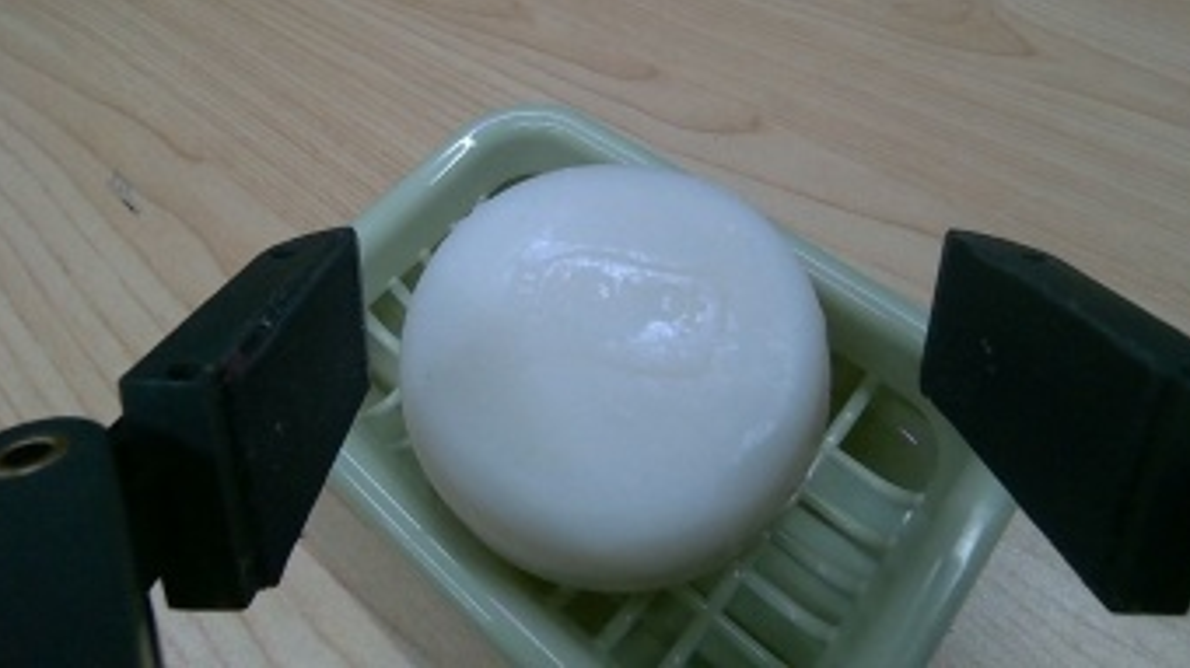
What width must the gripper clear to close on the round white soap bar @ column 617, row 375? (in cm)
about 6.2 centimeters
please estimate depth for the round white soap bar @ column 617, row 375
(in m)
about 0.107 meters
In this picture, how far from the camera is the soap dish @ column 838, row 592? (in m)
about 0.117 meters
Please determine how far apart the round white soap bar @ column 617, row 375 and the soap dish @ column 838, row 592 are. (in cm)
about 5.1 centimeters
